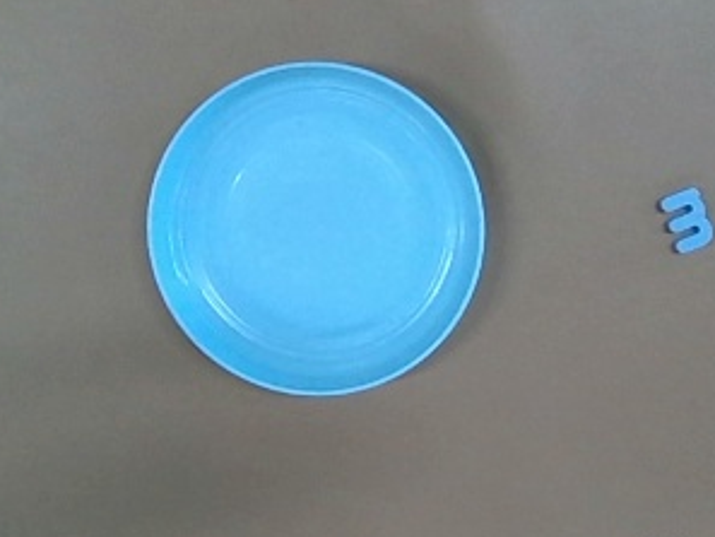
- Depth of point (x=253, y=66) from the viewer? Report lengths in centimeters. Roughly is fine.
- 56 cm.
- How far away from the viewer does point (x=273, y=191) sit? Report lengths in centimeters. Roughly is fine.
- 57 cm.
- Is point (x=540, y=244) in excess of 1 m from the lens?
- Nope.
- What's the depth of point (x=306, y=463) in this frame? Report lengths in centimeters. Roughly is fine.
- 60 cm.
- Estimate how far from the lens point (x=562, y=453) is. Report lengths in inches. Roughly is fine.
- 23 in.
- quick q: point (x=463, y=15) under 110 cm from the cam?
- Yep.
